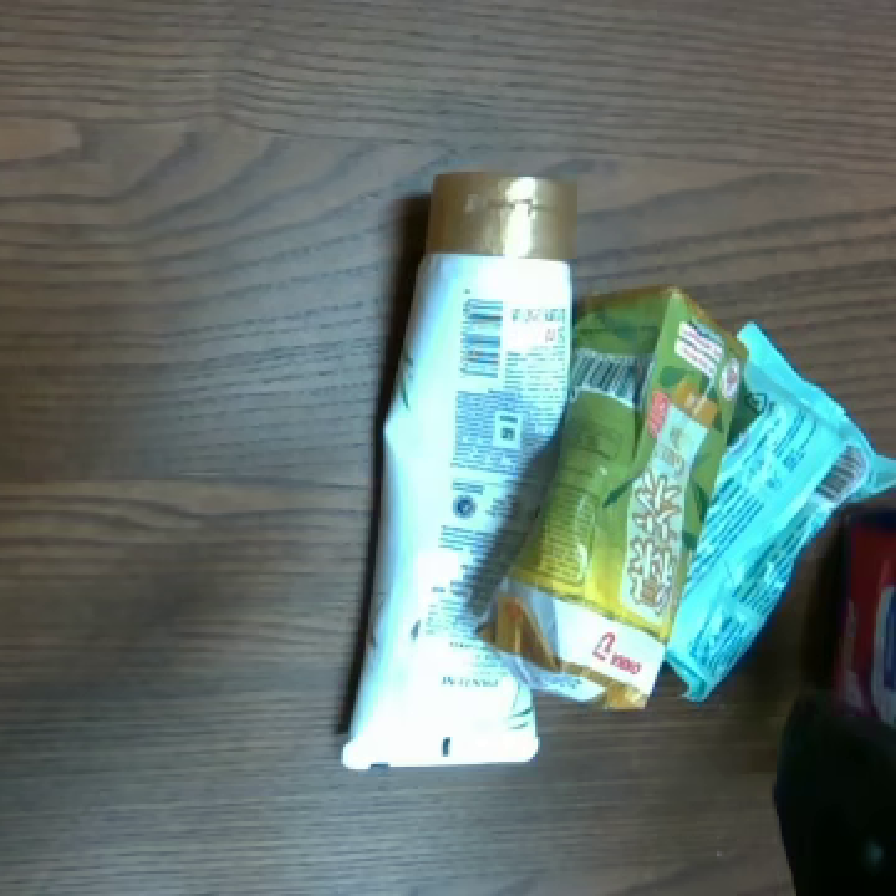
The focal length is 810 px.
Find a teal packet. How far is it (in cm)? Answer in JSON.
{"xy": [800, 469], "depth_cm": 29.3}
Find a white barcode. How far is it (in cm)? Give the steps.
Location: (484, 312)
Opposite edges: (481, 299), (481, 377)
Apparent size = 377 − 299 = 78 px
Actual size ≈ 2.5 cm
Distance from the camera = focal length × actual size ÷ apparent size = 810 × 2.5 ÷ 78 = 26.0 cm
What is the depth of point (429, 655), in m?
0.28
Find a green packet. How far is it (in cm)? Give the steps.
Location: (578, 620)
Opposite edges: (557, 692), (681, 293)
Apparent size = √((681 − 557)² + (692 − 293)²) = 418 px
Actual size ≈ 13.2 cm
Distance from the camera = focal length × actual size ÷ apparent size = 810 × 13.2 ÷ 418 = 25.6 cm
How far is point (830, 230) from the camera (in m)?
0.32
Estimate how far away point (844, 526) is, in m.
0.33
